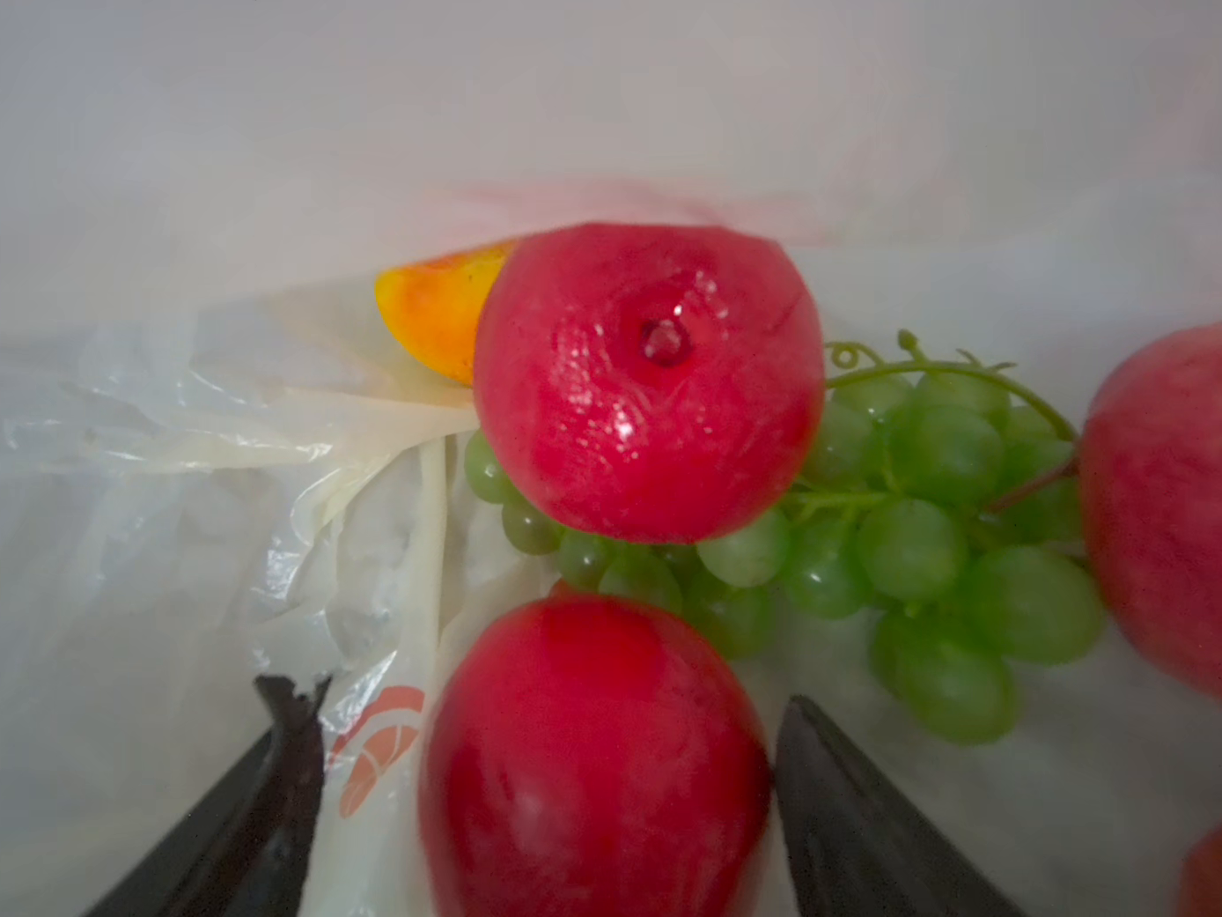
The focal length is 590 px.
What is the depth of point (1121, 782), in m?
0.12
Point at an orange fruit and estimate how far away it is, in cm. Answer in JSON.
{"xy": [432, 296], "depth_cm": 14.8}
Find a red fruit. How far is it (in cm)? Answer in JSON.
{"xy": [649, 336], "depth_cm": 7.9}
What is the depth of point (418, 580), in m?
0.16
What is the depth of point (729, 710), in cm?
9.2
